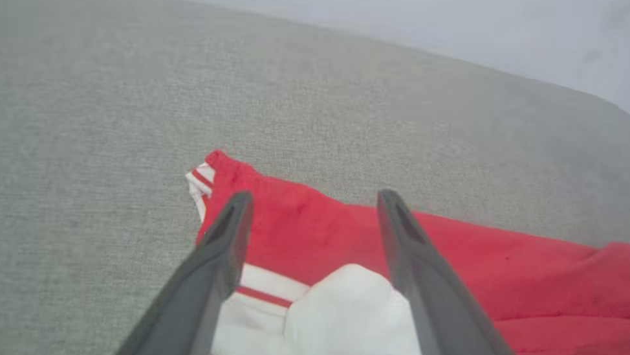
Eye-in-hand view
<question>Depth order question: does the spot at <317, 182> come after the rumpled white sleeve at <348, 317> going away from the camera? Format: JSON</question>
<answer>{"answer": true}</answer>
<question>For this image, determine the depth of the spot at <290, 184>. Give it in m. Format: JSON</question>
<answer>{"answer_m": 0.205}</answer>
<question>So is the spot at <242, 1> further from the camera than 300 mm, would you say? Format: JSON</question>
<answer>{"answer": true}</answer>
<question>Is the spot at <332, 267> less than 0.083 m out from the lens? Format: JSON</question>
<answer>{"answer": false}</answer>
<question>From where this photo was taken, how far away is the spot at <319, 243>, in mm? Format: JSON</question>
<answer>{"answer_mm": 196}</answer>
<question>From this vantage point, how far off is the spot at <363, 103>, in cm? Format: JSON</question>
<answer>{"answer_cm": 30.7}</answer>
